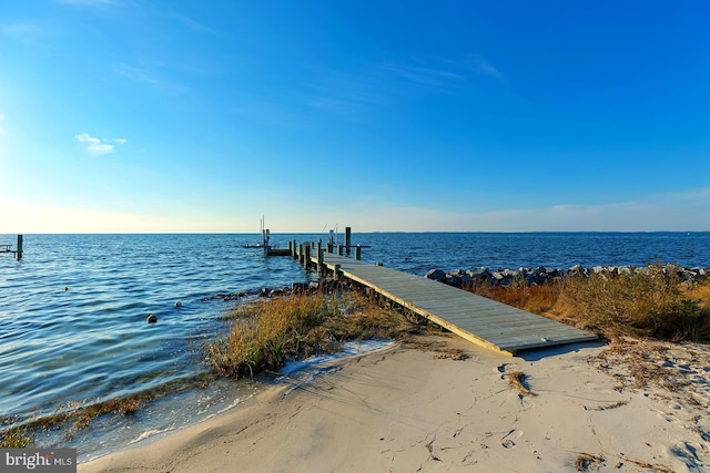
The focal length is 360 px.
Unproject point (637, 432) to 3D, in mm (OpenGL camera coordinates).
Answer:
(2489, -1731, -3162)

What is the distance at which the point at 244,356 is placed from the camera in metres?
5.59

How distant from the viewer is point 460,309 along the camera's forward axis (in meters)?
7.72

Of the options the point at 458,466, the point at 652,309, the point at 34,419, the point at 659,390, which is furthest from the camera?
the point at 652,309

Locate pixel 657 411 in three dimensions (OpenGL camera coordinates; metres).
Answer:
(2.92, -1.69, -3.46)

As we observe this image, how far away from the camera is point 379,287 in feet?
34.8

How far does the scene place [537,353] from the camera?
538 cm

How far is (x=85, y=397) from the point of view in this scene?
5.28m

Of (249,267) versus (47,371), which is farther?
(249,267)

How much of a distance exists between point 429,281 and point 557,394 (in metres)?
7.44

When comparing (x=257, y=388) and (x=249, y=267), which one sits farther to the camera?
(x=249, y=267)

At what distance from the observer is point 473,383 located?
450 centimetres

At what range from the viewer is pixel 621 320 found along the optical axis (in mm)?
6254

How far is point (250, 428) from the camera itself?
3885 millimetres

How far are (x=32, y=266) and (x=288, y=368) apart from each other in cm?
3084

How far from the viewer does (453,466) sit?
113 inches

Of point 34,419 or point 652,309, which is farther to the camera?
point 652,309

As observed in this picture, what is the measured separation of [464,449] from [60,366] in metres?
7.28

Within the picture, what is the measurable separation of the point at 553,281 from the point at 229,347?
12689 millimetres

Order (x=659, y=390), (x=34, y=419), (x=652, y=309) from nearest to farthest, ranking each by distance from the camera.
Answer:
1. (x=659, y=390)
2. (x=34, y=419)
3. (x=652, y=309)

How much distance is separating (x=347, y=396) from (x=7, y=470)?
10.8 feet

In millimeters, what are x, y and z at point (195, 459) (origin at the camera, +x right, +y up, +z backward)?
(-1485, -2080, -3346)

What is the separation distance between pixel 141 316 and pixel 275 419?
825 cm
